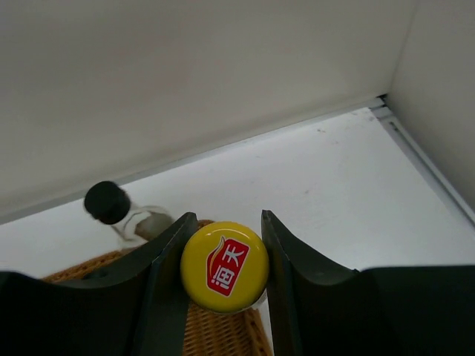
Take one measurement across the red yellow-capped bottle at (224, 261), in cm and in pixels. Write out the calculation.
Actual size ~ 3.2 cm
Edge pixels: (224, 222), (224, 312)
Size in the image = 312 - 222 = 90 px
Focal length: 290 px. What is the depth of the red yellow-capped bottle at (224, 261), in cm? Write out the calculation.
Depth = focal length * actual size / size in the image = 290 * 3.2 / 90 = 10.3 cm
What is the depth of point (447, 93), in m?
0.460
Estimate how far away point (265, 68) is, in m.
0.484
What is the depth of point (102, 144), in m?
0.517
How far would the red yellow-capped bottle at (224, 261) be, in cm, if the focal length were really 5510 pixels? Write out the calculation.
Depth = focal length * actual size / size in the image = 5510 * 3.2 / 90 = 195.9 cm
